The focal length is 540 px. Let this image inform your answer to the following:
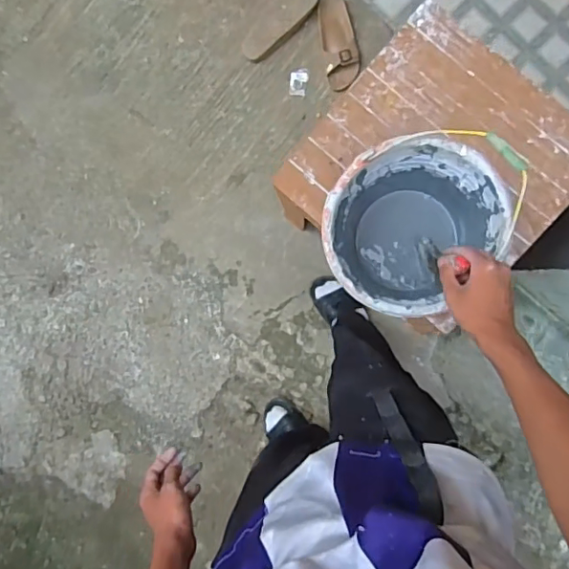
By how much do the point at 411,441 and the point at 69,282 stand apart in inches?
49.29

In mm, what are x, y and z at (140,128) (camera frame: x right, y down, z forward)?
(-413, -445, 1556)

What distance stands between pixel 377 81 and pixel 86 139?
922 millimetres

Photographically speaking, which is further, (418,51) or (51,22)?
(51,22)

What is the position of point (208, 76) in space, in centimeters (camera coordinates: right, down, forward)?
(-21.3, -58.6, 153.7)

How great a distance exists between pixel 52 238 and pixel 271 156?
26.81 inches

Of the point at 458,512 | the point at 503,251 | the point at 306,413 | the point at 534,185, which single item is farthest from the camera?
the point at 306,413

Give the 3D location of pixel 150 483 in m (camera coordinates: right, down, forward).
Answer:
(-0.178, 0.264, 0.713)

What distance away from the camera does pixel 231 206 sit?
1.527m

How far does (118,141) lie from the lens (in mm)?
1565

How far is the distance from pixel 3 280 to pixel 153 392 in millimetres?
556

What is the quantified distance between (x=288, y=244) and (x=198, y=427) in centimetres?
57.6

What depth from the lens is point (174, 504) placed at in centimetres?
65.9

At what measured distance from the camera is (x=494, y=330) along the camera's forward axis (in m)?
0.602

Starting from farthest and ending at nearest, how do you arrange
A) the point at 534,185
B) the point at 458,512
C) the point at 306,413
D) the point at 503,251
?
the point at 306,413
the point at 534,185
the point at 503,251
the point at 458,512

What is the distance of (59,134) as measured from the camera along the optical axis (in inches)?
62.12

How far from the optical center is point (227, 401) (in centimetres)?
152.2

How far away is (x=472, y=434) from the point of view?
143.9 cm

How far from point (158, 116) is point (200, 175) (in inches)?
8.25

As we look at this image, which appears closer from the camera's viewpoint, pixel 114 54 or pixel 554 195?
pixel 554 195

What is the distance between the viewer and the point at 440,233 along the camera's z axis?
100.5 centimetres

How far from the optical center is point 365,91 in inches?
40.96
